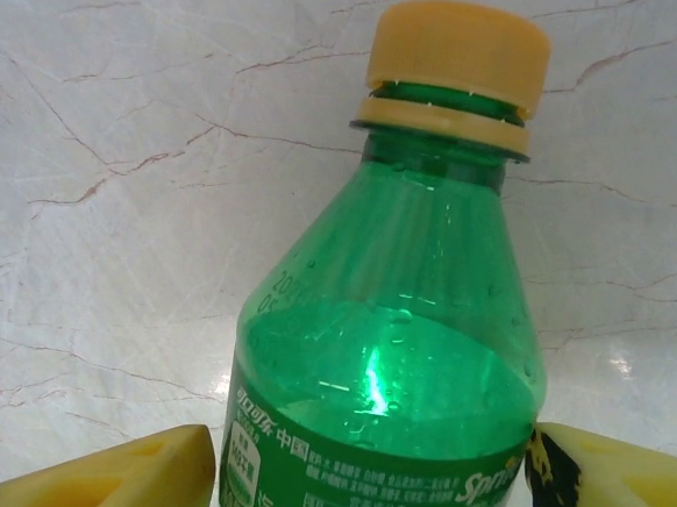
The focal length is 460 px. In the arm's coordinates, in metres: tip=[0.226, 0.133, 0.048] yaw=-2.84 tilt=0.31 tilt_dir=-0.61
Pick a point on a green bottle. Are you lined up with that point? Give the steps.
Green bottle: pixel (387, 384)
Going straight down, the gripper lands at: (368, 448)
Error right in the picture ≈ 0.006 m
Error up in the picture ≈ 0.024 m
Picture right, in the arm's axes = (cos(yaw), sin(yaw)) = (cos(-2.84), sin(-2.84)) = (-0.955, -0.297)
Picture up, in the arm's axes = (-sin(yaw), cos(yaw)) = (0.297, -0.955)
Move = error right × picture right + error up × picture up = 0.006 × (-0.955, -0.297) + 0.024 × (0.297, -0.955) = (0.001, -0.025) m
New position = tip + move = (0.226, 0.133) + (0.001, -0.025) = (0.227, 0.108) m
Distance to move = √(0.001² + (-0.025)²) = 0.025 m
Lined up (within 0.02 m)? 0.025 ≥ 0.02, so no
